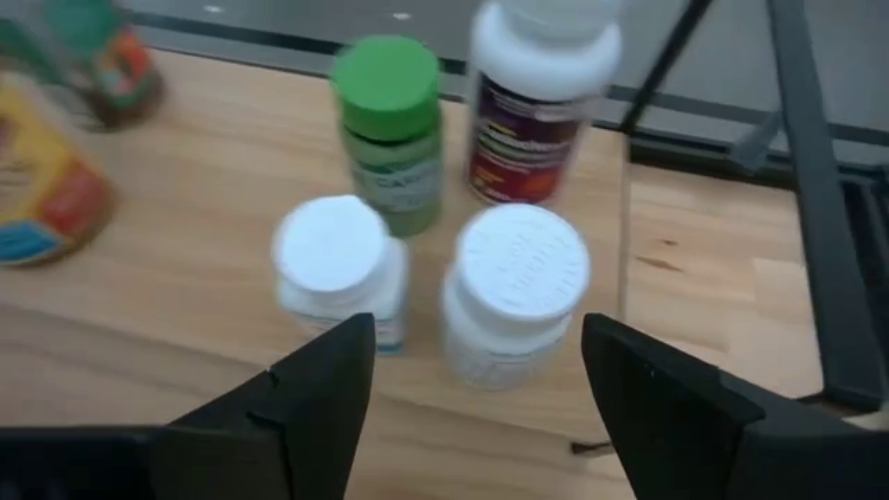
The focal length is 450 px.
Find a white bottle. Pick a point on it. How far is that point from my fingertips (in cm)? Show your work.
Where the fingertips would meet: at (486, 330), depth ≈ 10.9 cm
White bottle: at (338, 256), depth ≈ 15.6 cm
Ahead = object depth − fingertip depth = 15.6 − 10.9 = 4.7 cm
Right of the fingertips ≈ -4.6 cm
Down from the fingertips ≈ -1.7 cm
Total distance = √(ahead² + right² + down²) = √(4.7² + (-4.6)² + (-1.7)²) = 6.8 cm
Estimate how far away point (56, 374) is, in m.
0.264
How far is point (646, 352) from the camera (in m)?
0.082
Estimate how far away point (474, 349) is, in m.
0.165
